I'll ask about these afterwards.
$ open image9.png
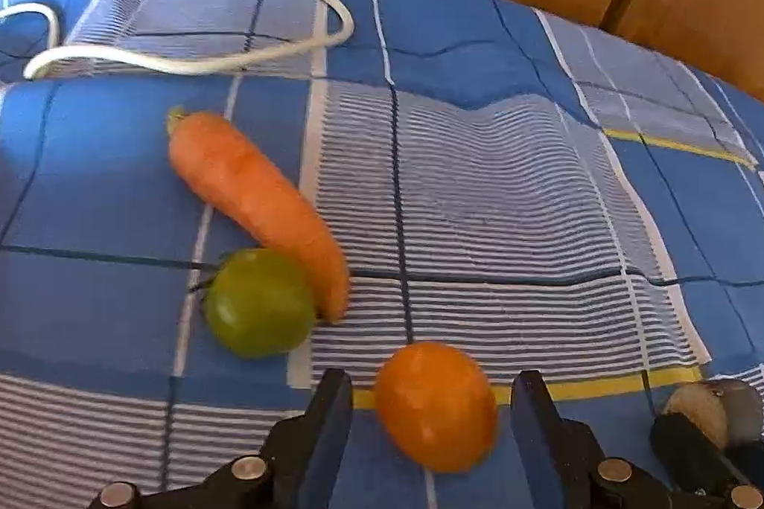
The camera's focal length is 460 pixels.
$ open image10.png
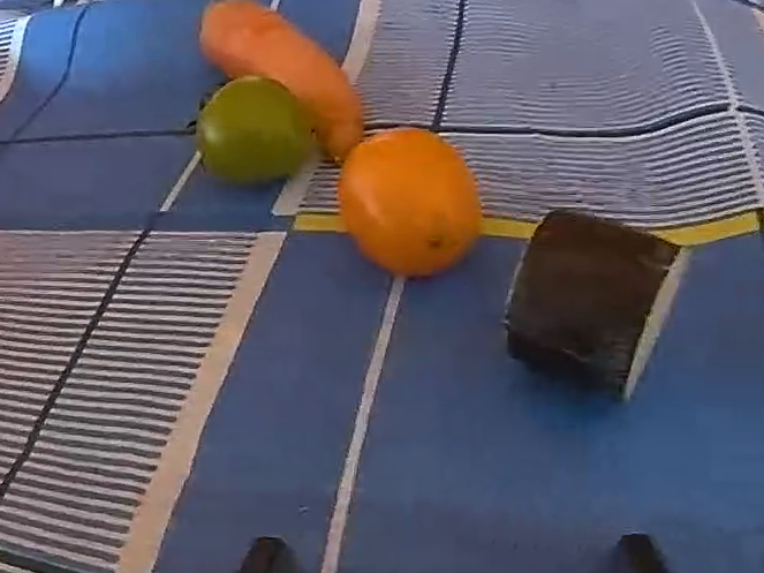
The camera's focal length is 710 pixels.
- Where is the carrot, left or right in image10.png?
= left
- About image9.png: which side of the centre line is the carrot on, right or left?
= left
